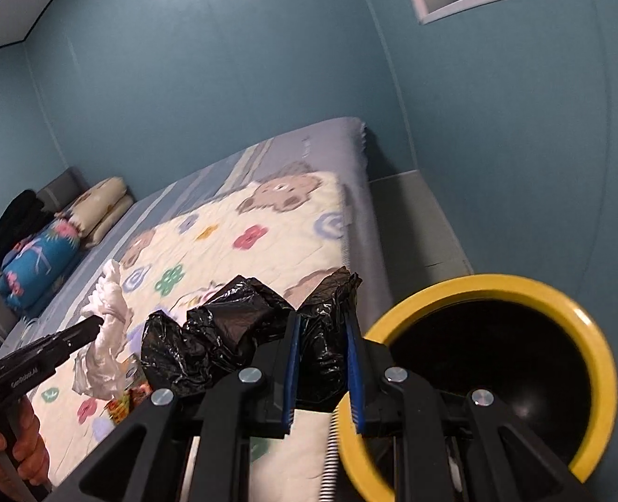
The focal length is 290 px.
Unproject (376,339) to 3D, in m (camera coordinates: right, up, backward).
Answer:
(0.069, -0.092, -0.281)

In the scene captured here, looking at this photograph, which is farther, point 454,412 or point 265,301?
point 265,301

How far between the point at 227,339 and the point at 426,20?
880 mm

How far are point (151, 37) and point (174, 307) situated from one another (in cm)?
183.2

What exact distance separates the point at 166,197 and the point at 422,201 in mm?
1472

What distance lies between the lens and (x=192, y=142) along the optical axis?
68.39 inches

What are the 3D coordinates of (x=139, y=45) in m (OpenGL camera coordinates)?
(-1.154, 1.357, -1.293)

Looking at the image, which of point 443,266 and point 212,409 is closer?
point 212,409

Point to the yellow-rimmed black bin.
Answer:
(597, 350)

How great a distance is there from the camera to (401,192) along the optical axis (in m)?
1.57

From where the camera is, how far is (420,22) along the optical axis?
603mm

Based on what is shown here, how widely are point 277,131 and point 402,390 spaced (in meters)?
1.78

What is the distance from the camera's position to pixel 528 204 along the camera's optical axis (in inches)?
16.41

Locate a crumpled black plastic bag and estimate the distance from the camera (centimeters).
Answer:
(236, 327), 12.5 centimeters

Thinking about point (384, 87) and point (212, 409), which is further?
point (384, 87)

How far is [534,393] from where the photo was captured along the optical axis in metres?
0.24

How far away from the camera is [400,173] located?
173.3 centimetres

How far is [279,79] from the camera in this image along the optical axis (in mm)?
1451

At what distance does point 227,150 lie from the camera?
1760 mm
